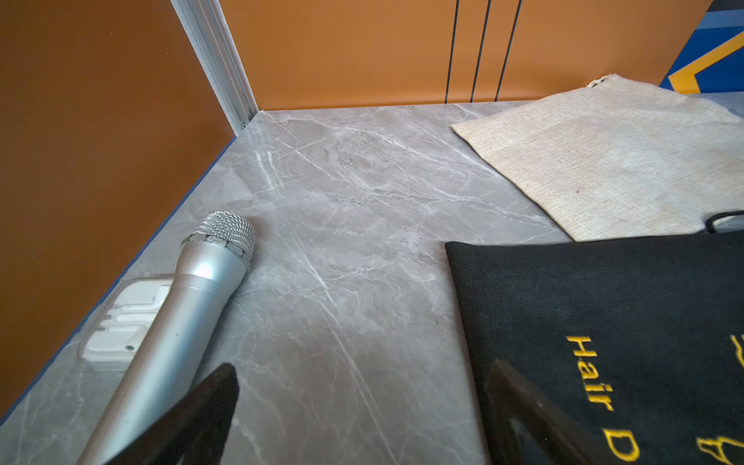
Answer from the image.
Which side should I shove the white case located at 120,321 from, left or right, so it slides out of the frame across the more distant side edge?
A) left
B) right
A
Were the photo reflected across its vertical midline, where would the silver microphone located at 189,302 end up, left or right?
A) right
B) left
A
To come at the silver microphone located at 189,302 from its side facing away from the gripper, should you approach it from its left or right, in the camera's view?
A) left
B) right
A
